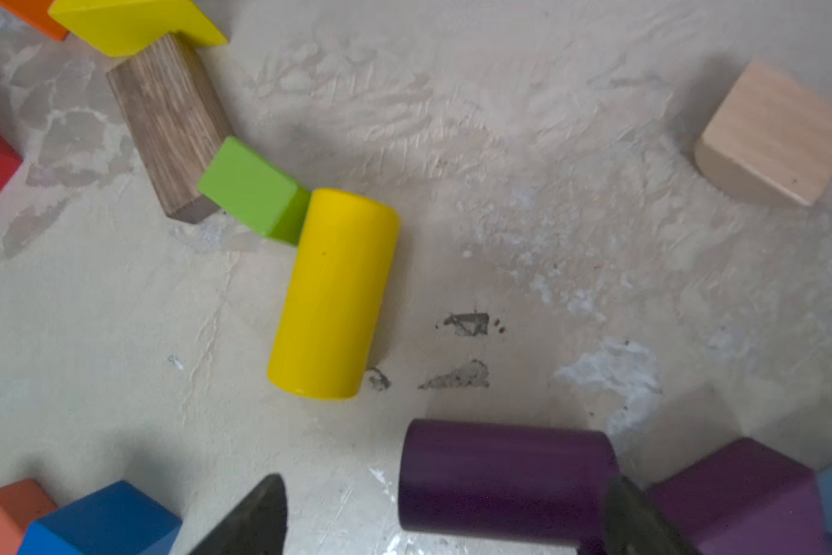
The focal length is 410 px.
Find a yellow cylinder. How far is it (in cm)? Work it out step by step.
Position in the image: (321, 346)
Edges: (290, 285), (379, 308)
Size in the image = sqrt((379 - 290)**2 + (308 - 285)**2) = 92 px
Real size ~ 2.8 cm
Distance from the camera = focal length * real size / size in the image = 410 * 2.8 / 92 = 12.5 cm
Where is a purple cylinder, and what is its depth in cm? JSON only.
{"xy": [490, 480], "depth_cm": 11.4}
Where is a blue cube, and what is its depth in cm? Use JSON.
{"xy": [92, 553], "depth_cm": 12.4}
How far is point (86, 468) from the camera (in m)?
0.157
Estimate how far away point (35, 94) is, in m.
0.173
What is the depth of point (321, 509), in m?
0.147
